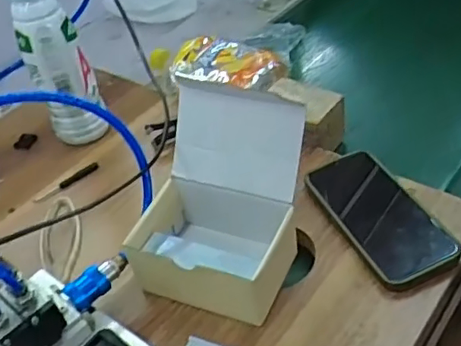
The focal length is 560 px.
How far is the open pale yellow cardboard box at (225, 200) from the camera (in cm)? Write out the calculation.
Endpoints: (262, 92), (192, 306)
Actual size ≈ 19.2 cm
Apparent size = √((262 − 192)² + (306 − 92)²) = 225 px
Distance from the camera = focal length × actual size ÷ apparent size = 560 × 19.2 ÷ 225 = 47.8 cm
